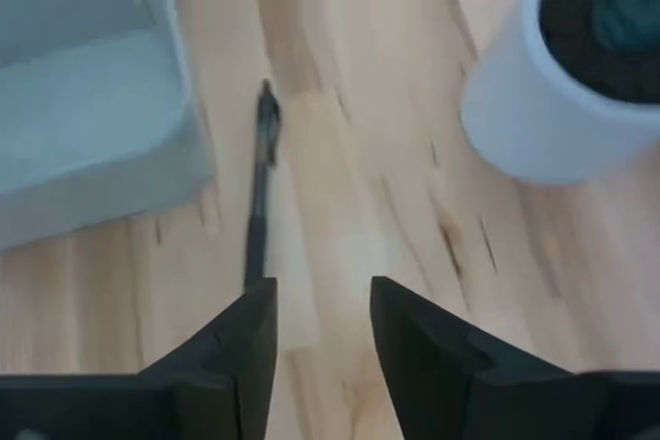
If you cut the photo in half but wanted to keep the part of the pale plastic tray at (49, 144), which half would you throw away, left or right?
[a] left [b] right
b
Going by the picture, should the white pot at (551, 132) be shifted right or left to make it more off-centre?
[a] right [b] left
a
